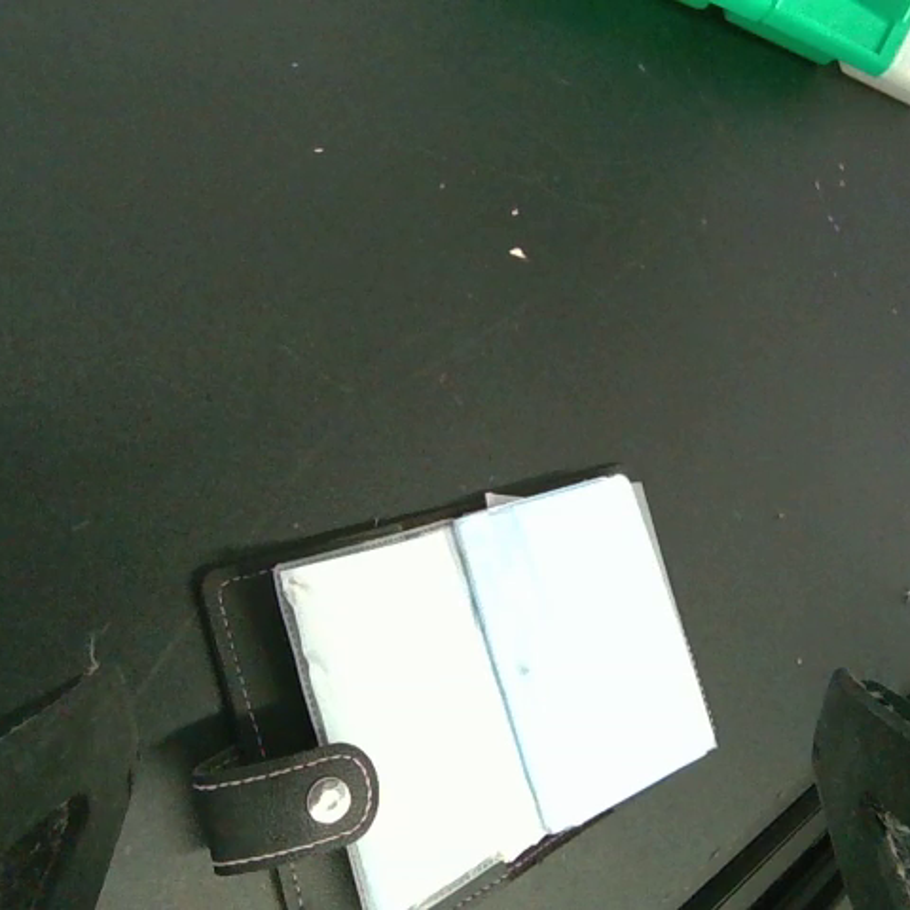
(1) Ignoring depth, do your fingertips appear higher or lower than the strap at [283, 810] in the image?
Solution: higher
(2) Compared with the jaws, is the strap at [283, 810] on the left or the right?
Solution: left
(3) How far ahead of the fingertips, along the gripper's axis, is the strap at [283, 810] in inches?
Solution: 1.5
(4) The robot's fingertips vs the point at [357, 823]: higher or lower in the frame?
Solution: higher
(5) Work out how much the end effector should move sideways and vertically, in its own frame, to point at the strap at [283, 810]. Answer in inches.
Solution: 1.6 to the left, 2.5 down
